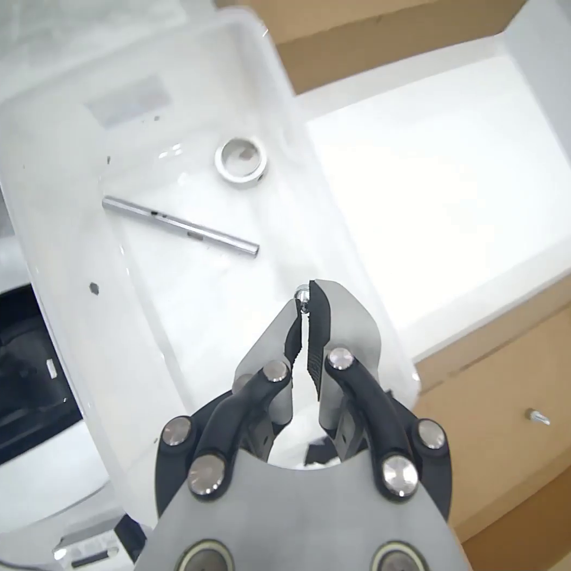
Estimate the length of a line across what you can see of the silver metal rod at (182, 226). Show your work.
Physical span ~ 15.4 cm
Edges: (102, 200), (258, 252)
Span in the image = sqrt((258 - 102)**2 + (252 - 200)**2) = 164 px
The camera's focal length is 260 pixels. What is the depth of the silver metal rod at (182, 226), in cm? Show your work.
Depth = focal length * physical span / span in the image = 260 * 15.4 / 164 = 24.4 cm
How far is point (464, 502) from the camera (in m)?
0.26
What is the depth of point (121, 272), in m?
0.24
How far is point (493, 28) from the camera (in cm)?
27.4
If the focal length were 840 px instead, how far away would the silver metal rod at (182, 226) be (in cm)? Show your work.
Depth = focal length * physical span / span in the image = 840 * 15.4 / 164 = 78.9 cm
